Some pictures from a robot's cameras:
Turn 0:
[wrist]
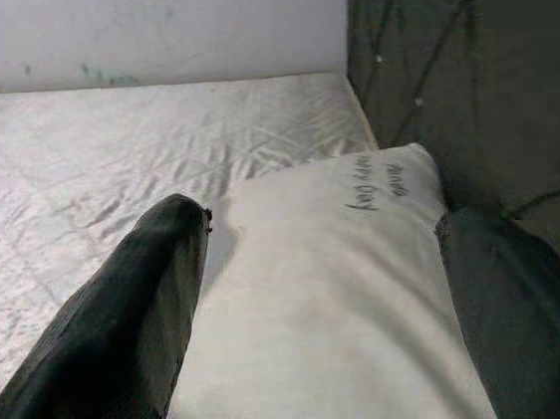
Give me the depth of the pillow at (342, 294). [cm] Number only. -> 34.3
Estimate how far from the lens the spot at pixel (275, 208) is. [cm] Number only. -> 48.2
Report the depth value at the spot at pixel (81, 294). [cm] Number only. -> 6.6
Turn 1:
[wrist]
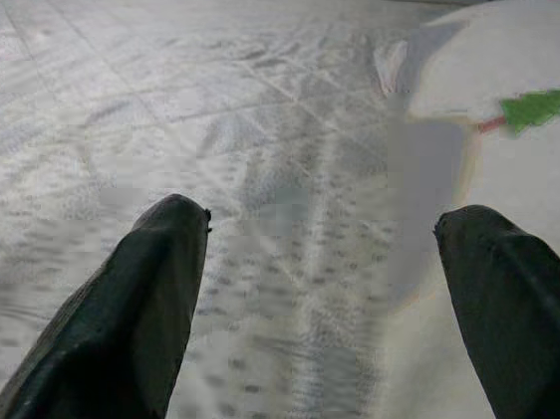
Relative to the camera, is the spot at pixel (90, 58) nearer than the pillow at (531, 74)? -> No.
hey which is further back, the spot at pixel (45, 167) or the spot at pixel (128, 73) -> spot at pixel (128, 73)
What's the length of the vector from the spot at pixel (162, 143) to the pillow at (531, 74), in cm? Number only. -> 36.4
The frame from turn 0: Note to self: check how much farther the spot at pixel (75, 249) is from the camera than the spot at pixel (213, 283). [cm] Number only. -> 26.2
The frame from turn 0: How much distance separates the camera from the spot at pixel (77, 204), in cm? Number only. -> 80.3
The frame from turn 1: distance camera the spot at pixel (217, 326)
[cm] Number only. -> 27.7
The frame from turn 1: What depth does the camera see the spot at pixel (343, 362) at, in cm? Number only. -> 26.1
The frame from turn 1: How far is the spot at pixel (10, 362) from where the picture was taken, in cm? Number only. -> 24.9
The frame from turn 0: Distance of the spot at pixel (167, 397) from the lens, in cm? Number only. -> 8.0
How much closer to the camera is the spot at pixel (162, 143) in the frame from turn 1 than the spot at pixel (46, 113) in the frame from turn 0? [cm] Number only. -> 72.5
